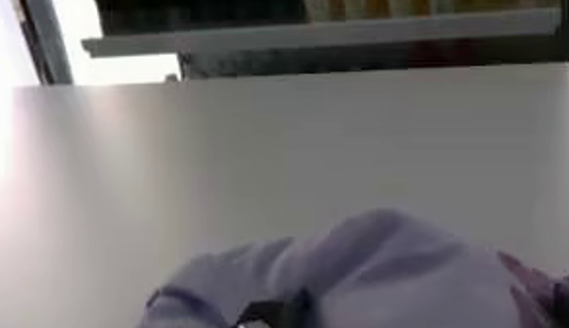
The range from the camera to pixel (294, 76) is 57cm.
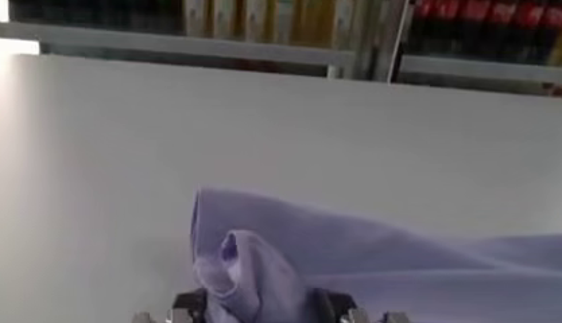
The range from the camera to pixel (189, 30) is 111cm.
